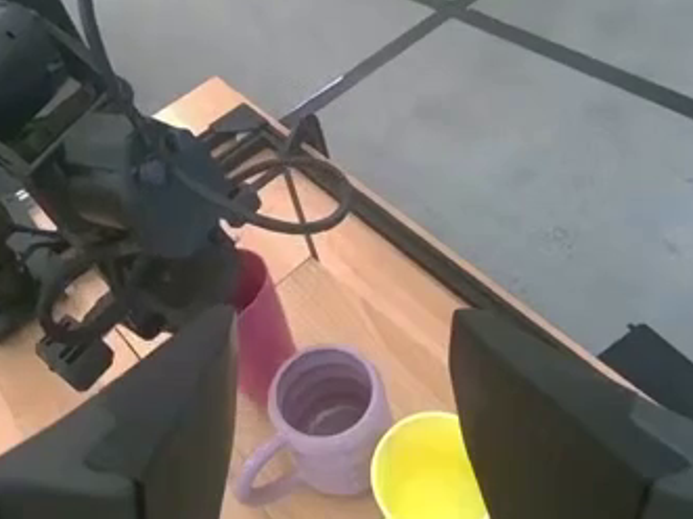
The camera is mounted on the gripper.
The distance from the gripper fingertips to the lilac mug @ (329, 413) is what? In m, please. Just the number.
0.45
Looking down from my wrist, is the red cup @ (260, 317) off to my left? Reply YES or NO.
YES
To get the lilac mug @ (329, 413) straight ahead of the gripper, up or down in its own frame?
down
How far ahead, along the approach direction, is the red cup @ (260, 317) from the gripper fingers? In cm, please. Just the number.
39
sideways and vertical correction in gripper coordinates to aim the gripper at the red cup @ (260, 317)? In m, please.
left: 0.03, down: 0.20
